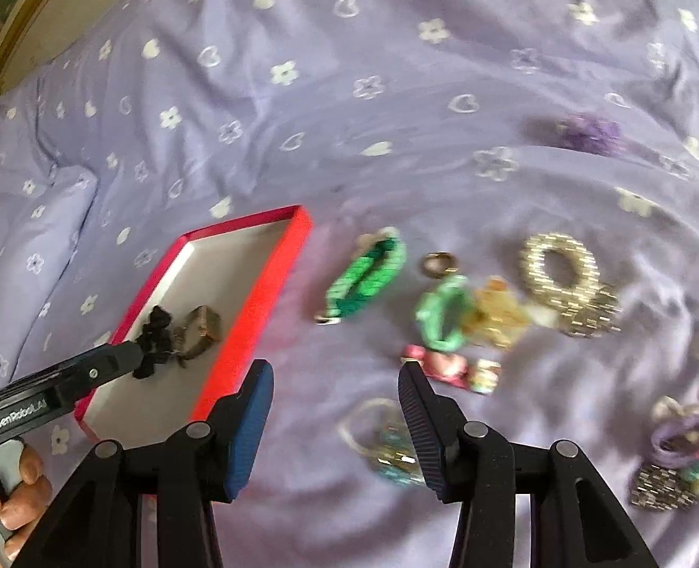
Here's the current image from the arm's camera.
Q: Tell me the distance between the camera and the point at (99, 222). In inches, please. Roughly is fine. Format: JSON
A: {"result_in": 23}
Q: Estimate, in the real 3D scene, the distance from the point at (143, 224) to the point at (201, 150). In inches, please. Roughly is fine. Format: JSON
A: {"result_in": 7}
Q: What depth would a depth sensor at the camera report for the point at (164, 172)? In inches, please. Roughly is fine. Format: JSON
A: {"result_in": 21}
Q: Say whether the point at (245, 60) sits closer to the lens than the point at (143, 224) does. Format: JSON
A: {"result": true}
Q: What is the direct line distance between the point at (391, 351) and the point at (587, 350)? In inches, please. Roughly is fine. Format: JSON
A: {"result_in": 5}
